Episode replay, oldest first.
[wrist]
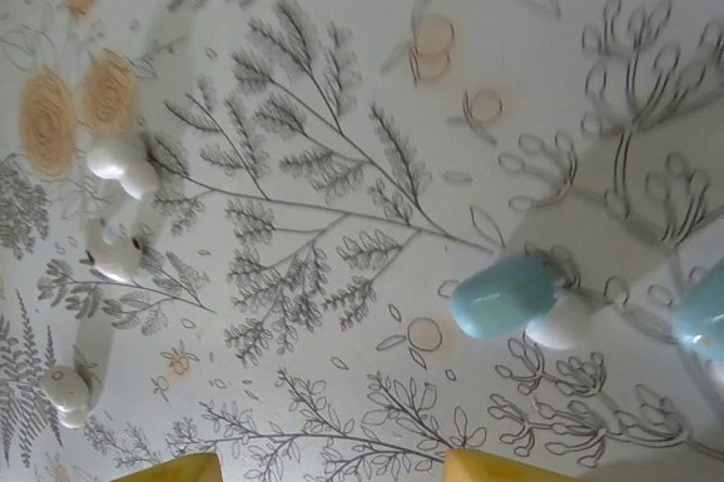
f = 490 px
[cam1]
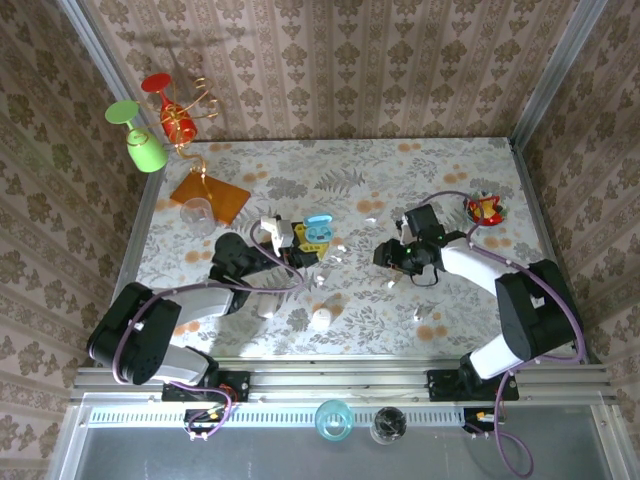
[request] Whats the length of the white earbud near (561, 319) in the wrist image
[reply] 0.013 meters
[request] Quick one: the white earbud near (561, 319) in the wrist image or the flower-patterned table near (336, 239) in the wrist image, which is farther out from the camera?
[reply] the flower-patterned table
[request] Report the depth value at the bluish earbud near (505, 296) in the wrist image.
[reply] 0.103 meters
